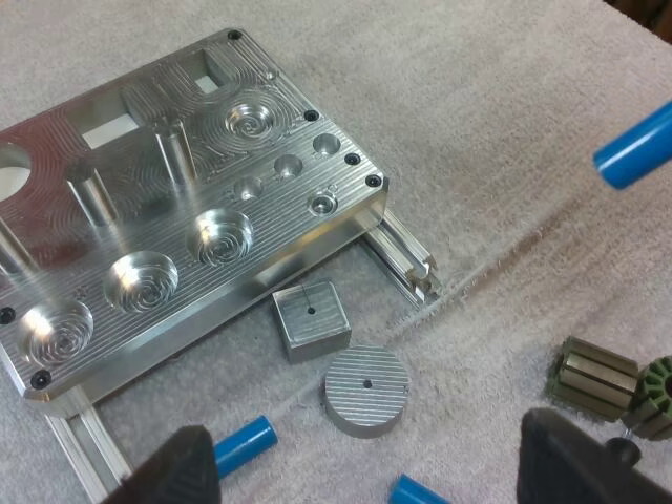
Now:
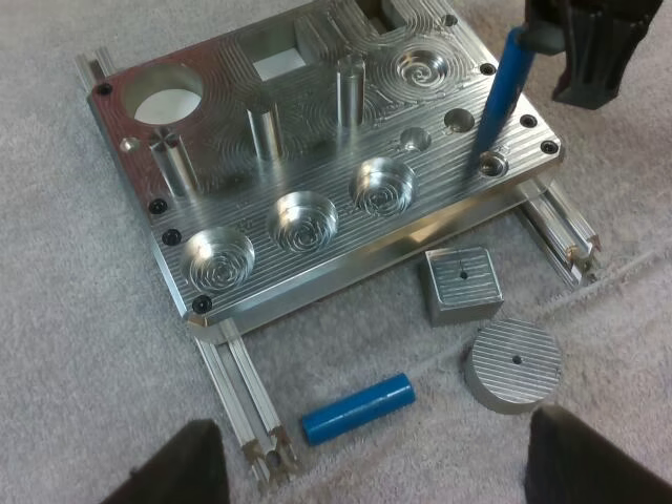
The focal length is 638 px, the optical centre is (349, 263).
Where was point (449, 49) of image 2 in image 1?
[274, 100]
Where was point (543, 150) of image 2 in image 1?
[368, 184]
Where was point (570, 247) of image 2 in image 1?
[409, 270]
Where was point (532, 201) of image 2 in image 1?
[371, 231]
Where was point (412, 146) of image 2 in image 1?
[248, 195]
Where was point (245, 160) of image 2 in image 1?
[77, 228]
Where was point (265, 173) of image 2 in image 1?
[100, 238]
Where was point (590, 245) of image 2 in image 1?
[427, 265]
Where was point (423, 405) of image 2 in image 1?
[287, 444]
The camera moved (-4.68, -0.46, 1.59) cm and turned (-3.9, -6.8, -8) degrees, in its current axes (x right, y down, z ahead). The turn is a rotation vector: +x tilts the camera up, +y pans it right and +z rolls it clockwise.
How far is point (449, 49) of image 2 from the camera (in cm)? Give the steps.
Match in image 1: (274, 100)
Lens distortion: small
Without the rotation = (274, 100) rotated by (3.9, 6.8, 8) degrees = (376, 50)
Shift in x = 376 - 449 = -73 px
Pixels from centre = 376 - 349 = 27 px
Depth = (focal length * move right - pixels from centre * move ahead) / shift = (638 * (-4.68) - 27 * 1.59) / (-73) = (-2985.84 - 42.93) / (-73) = -3028.77 / (-73) = 41.5 cm
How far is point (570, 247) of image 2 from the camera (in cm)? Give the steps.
Match in image 1: (409, 270)
Lens distortion: small
Without the rotation = (409, 270) rotated by (3.9, 6.8, 8) degrees = (488, 240)
Shift in x = 488 - 570 = -82 px
Pixels from centre = 488 - 349 = 139 px
Depth = (focal length * move right - pixels from centre * move ahead) / shift = (638 * (-4.68) - 139 * 1.59) / (-82) = (-2985.84 - 221.01) / (-82) = -3206.85 / (-82) = 39.1 cm
